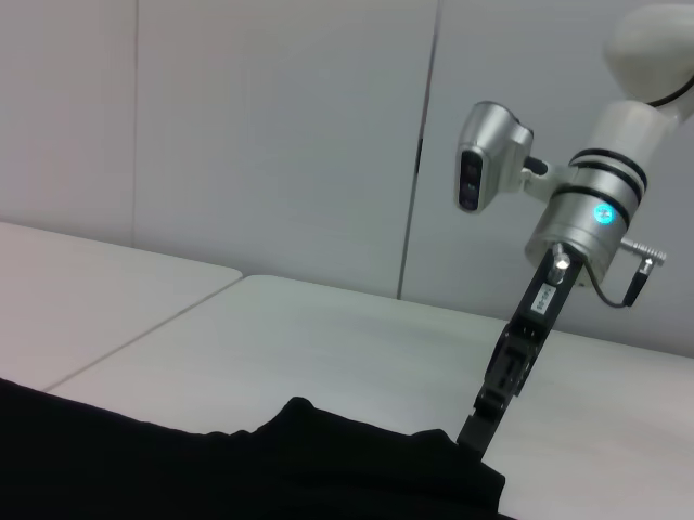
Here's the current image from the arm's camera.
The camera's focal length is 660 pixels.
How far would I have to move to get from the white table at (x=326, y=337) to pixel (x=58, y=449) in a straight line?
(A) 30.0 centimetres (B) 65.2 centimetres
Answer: (A)
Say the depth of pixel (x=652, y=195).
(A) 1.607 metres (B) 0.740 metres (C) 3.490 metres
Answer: (B)
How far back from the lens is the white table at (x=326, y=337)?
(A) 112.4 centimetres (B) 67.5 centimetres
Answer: (B)
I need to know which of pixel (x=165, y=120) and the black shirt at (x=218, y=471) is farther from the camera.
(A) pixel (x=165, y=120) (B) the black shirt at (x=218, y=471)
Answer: (A)
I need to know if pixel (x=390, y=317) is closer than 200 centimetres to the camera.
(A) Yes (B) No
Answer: (A)
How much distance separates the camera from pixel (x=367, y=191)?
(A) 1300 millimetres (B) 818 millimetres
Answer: (B)
